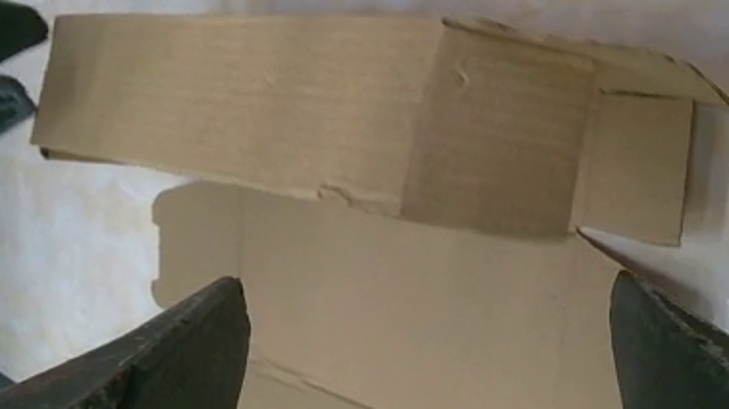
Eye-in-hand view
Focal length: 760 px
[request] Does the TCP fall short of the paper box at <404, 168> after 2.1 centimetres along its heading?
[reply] Yes
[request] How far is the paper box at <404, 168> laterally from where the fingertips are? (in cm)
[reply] 0.7 centimetres to the left
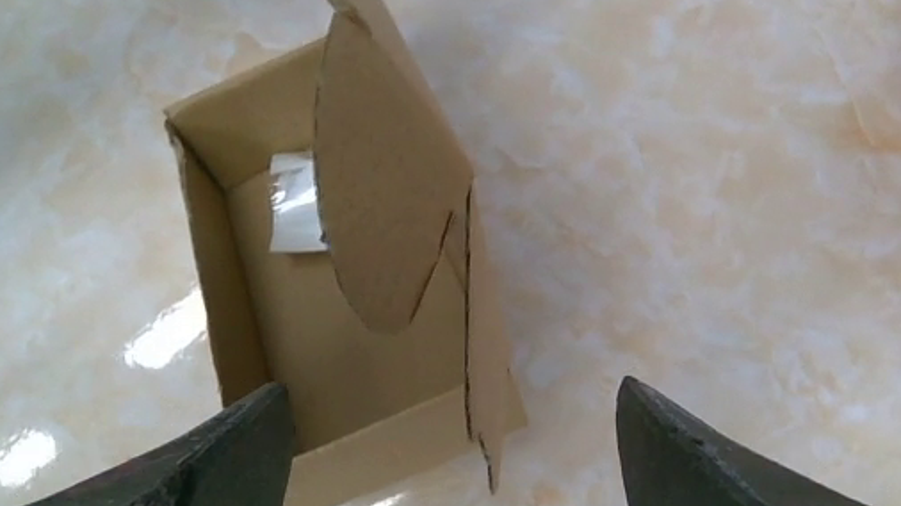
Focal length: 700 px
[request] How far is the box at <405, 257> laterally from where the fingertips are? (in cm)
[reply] 0.9 centimetres to the left
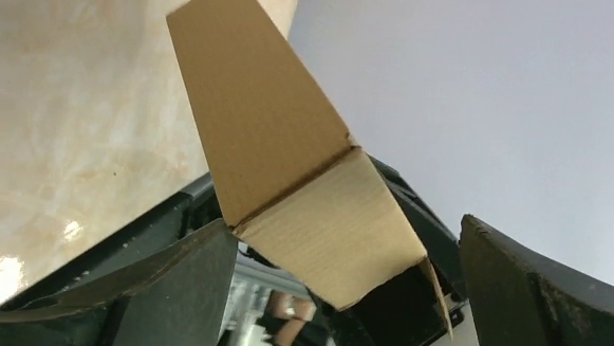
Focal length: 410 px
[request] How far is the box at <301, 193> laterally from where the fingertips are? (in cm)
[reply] 1.4 centimetres to the left
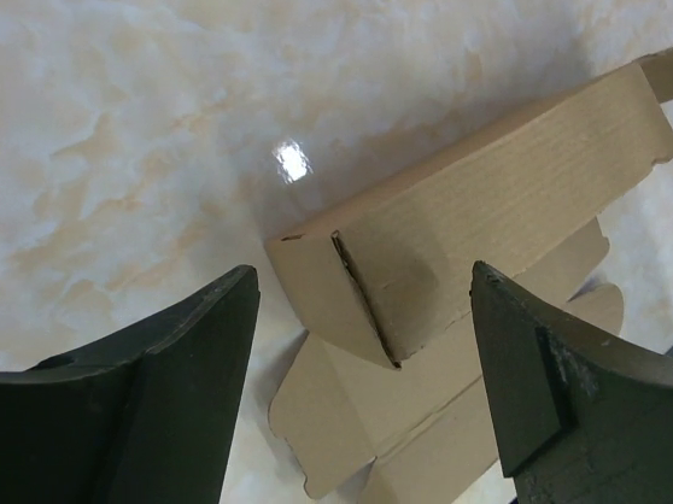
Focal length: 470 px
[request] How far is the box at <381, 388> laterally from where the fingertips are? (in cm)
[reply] 1.1 centimetres to the right
